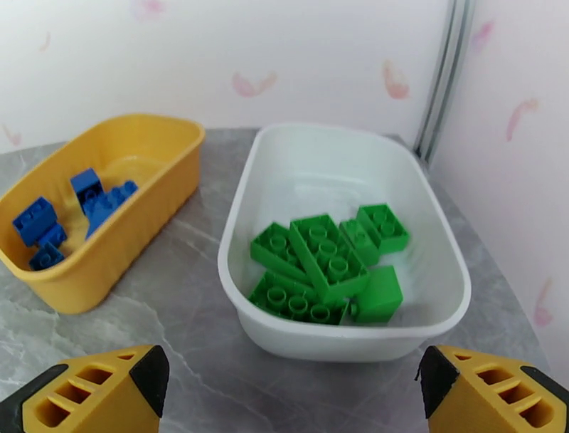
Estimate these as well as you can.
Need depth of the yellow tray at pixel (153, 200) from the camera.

22.4 centimeters

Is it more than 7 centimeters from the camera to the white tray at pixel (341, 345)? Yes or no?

yes

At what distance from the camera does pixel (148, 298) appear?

20.9 centimeters

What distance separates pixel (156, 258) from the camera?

24.0 centimeters

